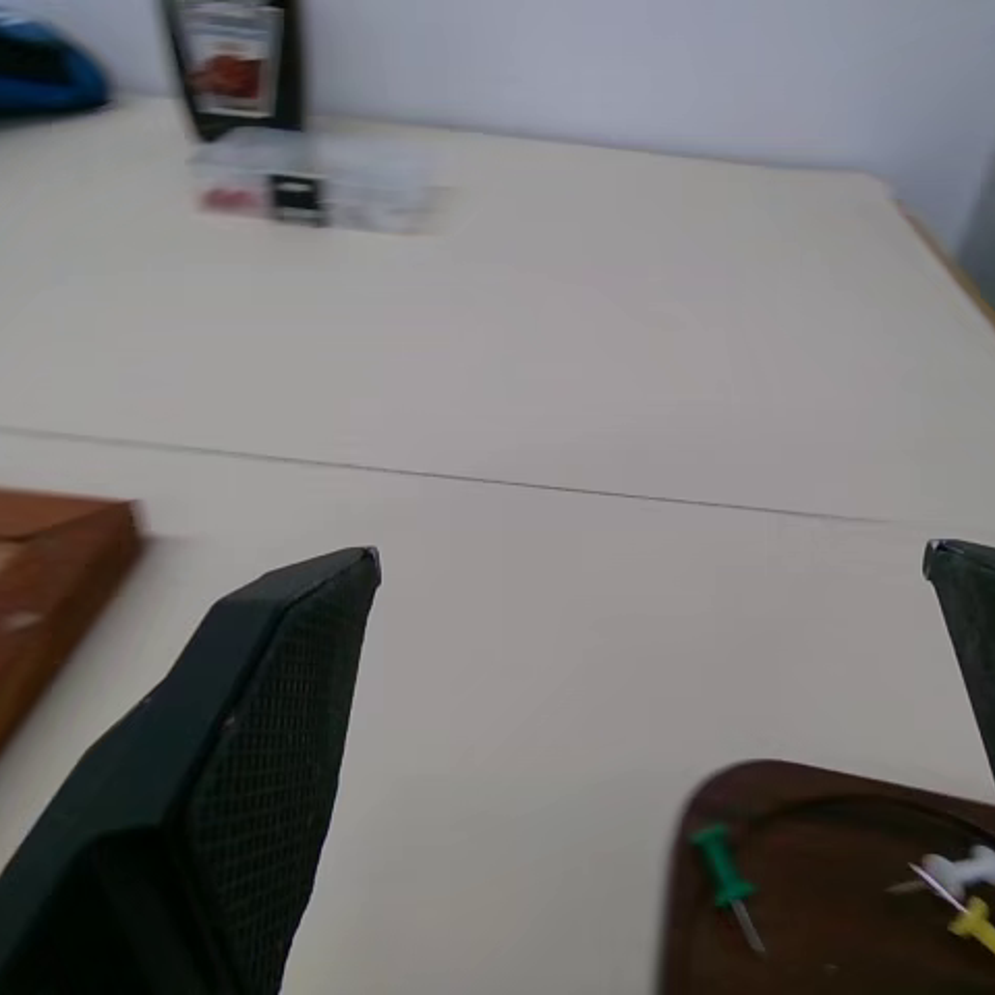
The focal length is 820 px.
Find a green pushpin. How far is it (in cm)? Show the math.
Pixel: (714, 840)
Edge pixels: (709, 828), (757, 951)
Apparent size = √((757 - 709)² + (951 - 828)²) = 132 px
Actual size ≈ 2.9 cm
Depth = focal length · actual size / apparent size = 820 · 2.9 / 132 = 18.0 cm
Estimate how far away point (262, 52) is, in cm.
52.7
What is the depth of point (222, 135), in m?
0.560
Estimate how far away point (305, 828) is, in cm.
7.5
